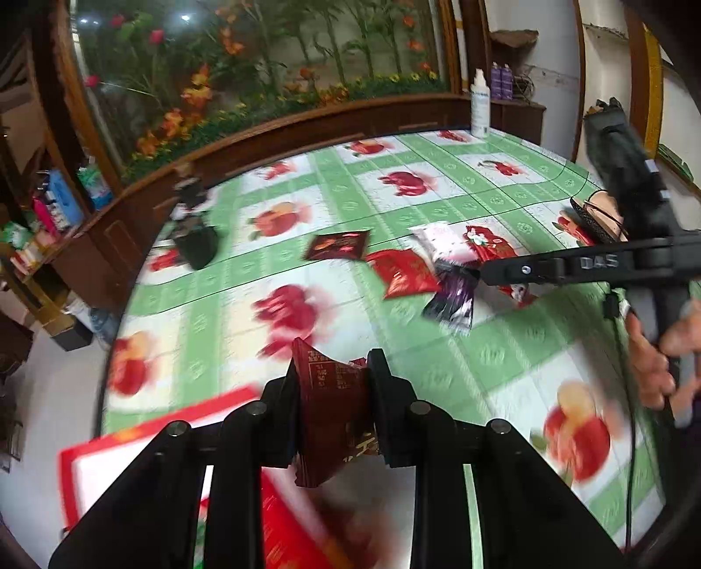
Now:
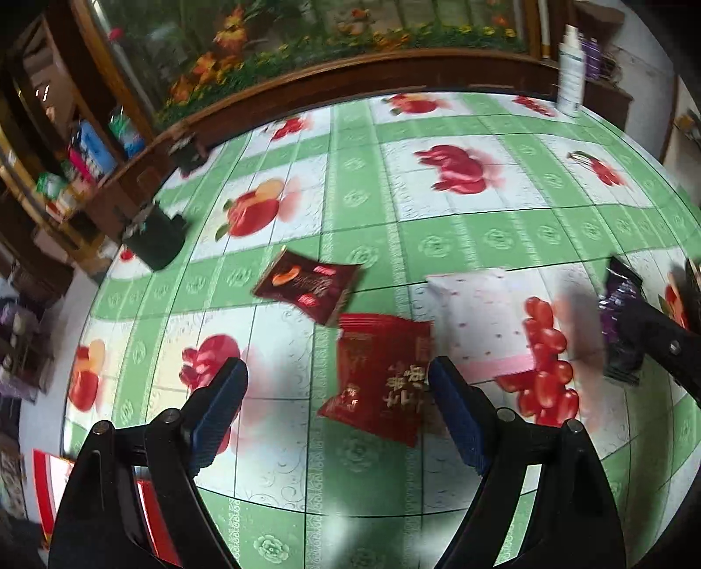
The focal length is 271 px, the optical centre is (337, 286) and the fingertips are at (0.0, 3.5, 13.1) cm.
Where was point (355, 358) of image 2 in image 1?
[391, 267]
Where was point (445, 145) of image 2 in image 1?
[397, 171]
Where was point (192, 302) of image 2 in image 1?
[247, 277]
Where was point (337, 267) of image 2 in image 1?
[357, 233]
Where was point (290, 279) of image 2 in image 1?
[329, 244]
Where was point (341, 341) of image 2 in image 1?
[376, 264]
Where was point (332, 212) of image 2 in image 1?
[337, 214]
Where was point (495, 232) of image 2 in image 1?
[437, 210]
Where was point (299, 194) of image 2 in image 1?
[309, 208]
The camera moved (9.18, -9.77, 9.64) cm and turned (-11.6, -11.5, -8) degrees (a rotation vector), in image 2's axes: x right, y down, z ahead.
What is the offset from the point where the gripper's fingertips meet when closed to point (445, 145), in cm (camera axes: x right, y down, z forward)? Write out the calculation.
In image 1: (397, 171)
Lens distortion: too large to triangulate
Depth: about 24.9 cm
Right of the camera: about 11.8 cm
Down from the camera: about -15.5 cm
From the fingertips = (right, down, depth) - fingertips = (11.8, -15.5, 24.9) - (0.0, 3.5, 13.1) = (11.8, -19.0, 11.8) cm
Between the fingers? no
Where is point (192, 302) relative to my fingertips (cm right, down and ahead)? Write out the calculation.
In image 1: (247, 277)
Lens distortion: too large to triangulate
Depth: about 21.2 cm
Right of the camera: about -12.7 cm
Down from the camera: about 1.4 cm
From the fingertips = (right, down, depth) - fingertips = (-12.7, 1.4, 21.2) - (0.0, 3.5, 13.1) = (-12.7, -2.1, 8.1) cm
Between the fingers? no
